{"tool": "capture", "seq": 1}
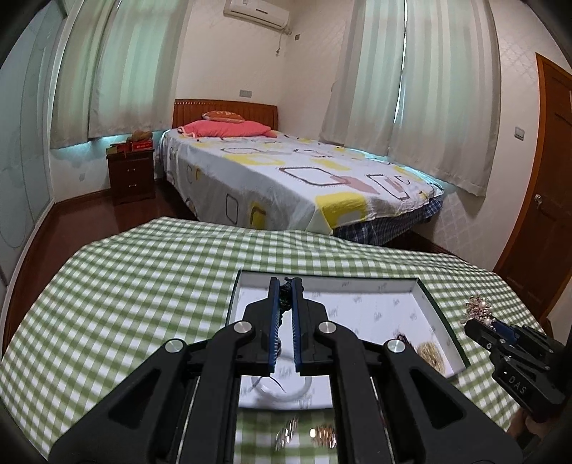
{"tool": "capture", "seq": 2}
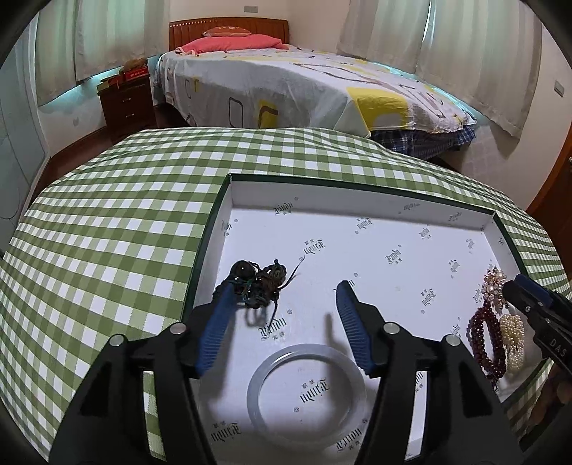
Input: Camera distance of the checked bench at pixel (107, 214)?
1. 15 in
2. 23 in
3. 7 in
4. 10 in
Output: 3
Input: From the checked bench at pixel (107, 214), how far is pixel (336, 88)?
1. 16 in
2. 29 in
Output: 1
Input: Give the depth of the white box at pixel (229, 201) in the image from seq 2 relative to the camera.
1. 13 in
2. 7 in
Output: 2
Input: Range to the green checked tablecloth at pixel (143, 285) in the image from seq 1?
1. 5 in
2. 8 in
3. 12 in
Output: 3
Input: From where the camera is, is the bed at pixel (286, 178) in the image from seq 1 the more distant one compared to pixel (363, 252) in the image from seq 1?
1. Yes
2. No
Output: 1
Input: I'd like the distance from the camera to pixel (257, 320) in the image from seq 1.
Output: 3 in
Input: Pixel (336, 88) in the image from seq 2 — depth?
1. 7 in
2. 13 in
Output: 2
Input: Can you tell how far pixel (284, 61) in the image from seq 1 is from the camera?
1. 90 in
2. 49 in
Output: 1
